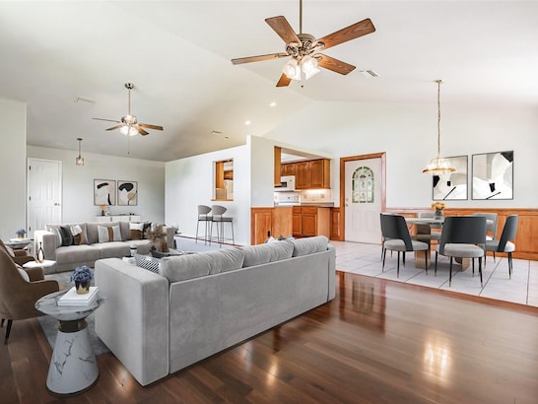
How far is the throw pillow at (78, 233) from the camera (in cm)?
493.0
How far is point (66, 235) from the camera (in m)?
4.812
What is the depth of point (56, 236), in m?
4.703
